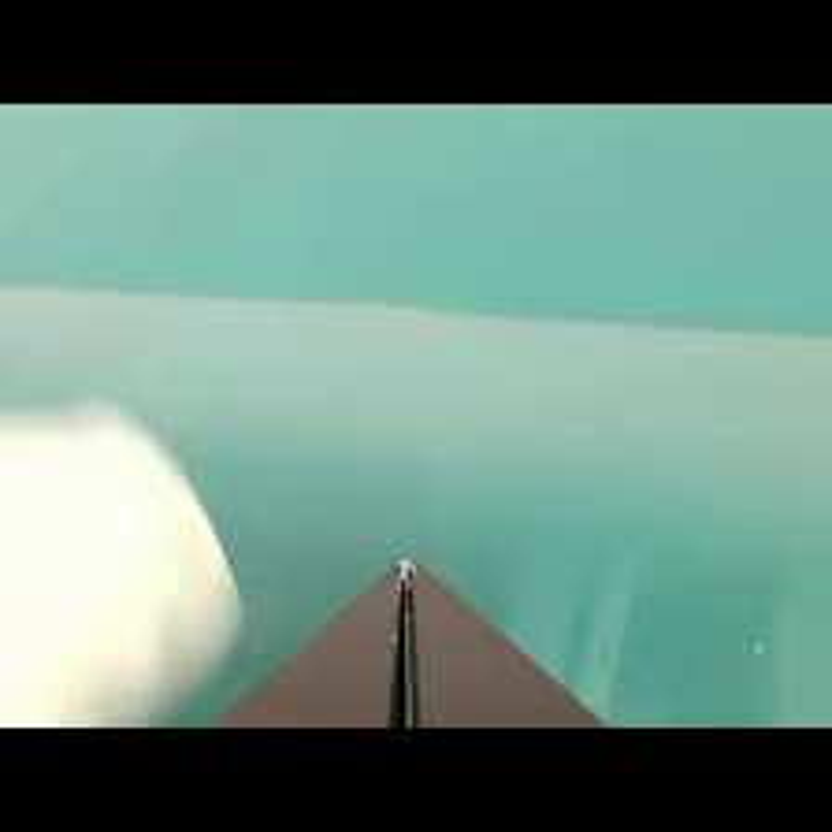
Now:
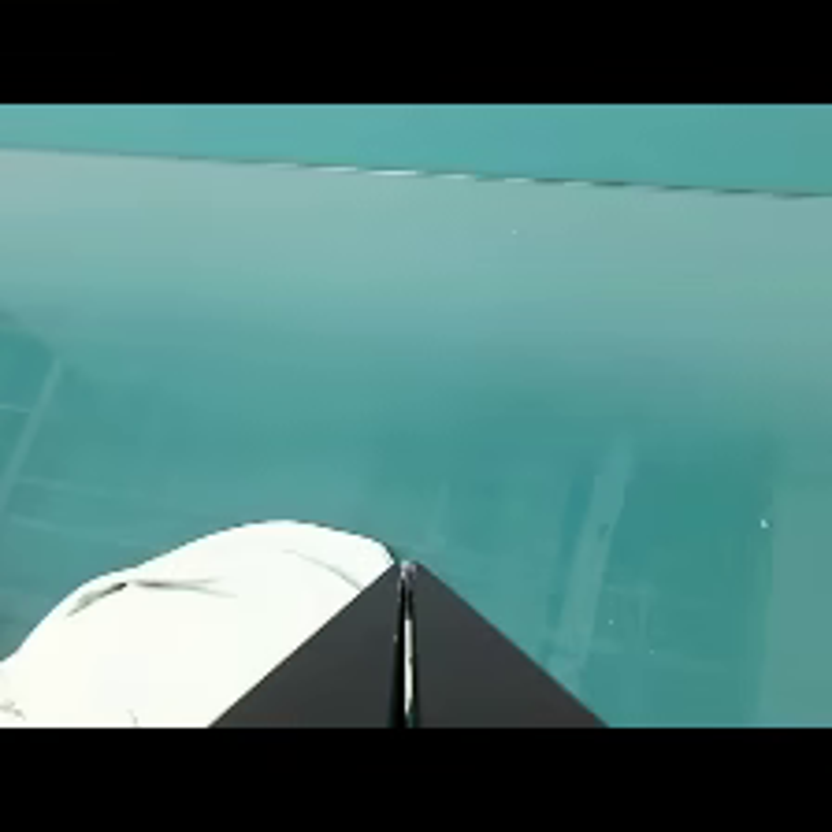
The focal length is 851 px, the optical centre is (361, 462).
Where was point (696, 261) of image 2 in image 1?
[689, 396]
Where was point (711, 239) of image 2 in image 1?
[703, 376]
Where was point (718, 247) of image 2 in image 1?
[710, 383]
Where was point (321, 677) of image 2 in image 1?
on the gripper
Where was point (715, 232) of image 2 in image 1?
[706, 369]
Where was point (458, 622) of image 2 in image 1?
on the gripper
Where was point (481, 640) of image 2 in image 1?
on the gripper
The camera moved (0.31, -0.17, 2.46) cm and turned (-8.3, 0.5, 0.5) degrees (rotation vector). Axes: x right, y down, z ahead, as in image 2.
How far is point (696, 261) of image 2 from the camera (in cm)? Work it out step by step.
Match in image 1: (689, 396)
Lens distortion: small
With the camera's turn undone = (689, 396) rotated by (8.3, -0.5, -0.5) degrees = (687, 267)
Shift in x = 687 - 696 = -9 px, too small to triangulate
Estimated depth ≈ 61.9 cm
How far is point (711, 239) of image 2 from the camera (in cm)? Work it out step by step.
Match in image 1: (703, 376)
Lens distortion: small
With the camera's turn undone = (703, 376) rotated by (8.3, -0.5, -0.5) degrees = (702, 246)
Shift in x = 702 - 711 = -9 px, too small to triangulate
Estimated depth ≈ 62.4 cm
